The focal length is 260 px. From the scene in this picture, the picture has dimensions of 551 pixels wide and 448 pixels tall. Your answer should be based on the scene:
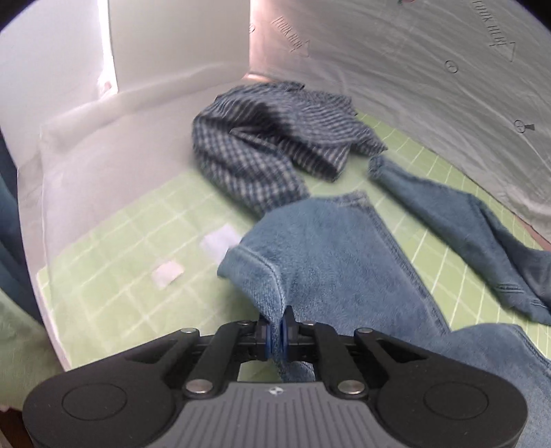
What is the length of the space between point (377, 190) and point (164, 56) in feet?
1.683

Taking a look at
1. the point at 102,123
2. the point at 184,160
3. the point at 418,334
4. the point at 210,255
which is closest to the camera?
the point at 418,334

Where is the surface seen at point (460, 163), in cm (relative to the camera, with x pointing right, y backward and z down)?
(40.6, -42.9, -19.2)

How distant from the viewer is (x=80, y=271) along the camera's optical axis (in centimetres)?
21.0

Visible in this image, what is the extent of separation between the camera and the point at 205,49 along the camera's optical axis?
17.93 inches

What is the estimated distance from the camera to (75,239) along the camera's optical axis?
23.2cm

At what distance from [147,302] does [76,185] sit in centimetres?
23.8

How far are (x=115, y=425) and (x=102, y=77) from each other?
0.579 meters

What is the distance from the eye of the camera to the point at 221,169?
289 millimetres

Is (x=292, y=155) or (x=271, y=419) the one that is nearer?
(x=271, y=419)

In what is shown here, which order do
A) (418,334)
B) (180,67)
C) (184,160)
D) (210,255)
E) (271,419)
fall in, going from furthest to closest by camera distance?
(180,67)
(184,160)
(210,255)
(418,334)
(271,419)

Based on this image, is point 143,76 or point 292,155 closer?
point 292,155

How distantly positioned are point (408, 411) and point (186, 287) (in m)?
0.203

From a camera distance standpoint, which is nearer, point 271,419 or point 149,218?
point 271,419

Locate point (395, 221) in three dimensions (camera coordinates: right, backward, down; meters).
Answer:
(0.155, -0.301, -0.039)

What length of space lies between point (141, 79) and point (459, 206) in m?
0.638

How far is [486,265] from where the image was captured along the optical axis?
0.811 feet

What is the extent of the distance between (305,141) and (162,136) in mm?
241

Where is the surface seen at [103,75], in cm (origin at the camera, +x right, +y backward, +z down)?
(-34.1, -33.9, -35.4)

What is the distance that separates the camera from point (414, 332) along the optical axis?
7.78 inches

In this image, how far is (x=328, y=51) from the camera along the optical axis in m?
0.479

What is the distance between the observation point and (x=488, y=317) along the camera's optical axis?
226mm

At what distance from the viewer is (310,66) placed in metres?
0.532
